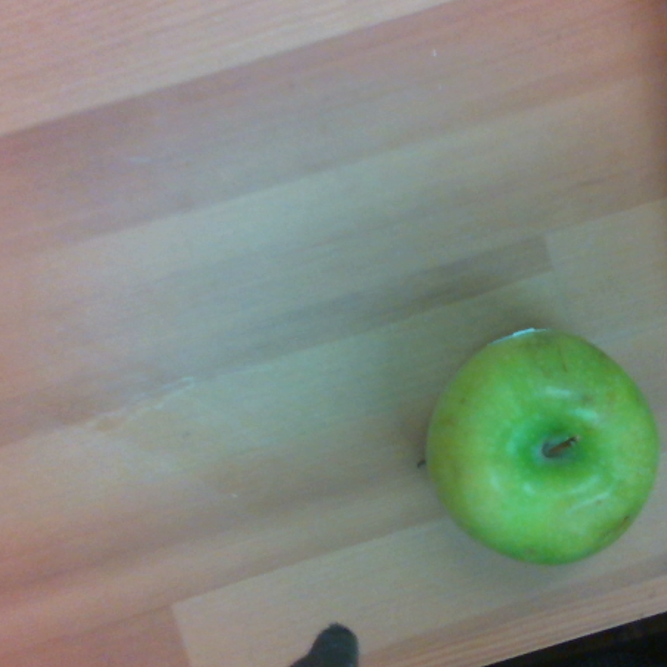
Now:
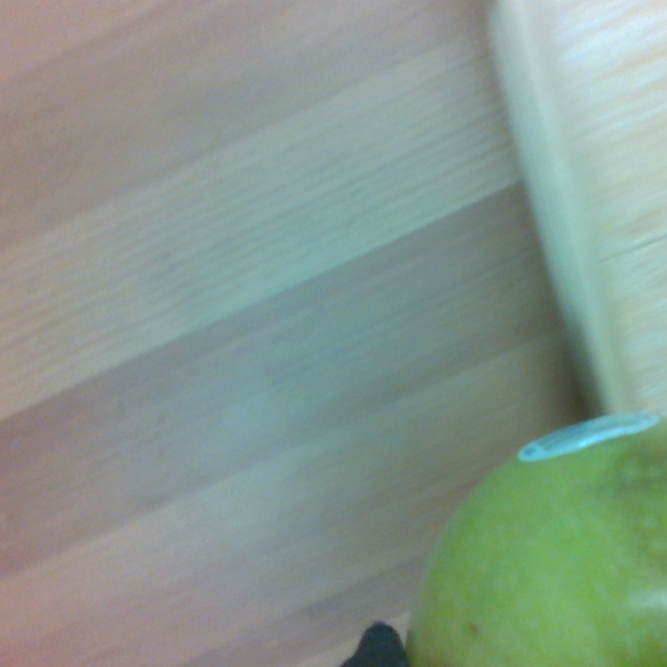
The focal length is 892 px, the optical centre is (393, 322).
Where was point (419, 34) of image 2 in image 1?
out of view
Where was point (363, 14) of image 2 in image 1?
out of view
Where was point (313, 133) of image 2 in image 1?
out of view
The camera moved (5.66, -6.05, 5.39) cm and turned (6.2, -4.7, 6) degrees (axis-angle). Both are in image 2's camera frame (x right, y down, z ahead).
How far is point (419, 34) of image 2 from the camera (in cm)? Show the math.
In image 1: out of view, so can't triangulate
Estimated depth ≈ 24.8 cm
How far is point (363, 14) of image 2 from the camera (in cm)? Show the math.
In image 1: out of view, so can't triangulate
Estimated depth ≈ 24.8 cm
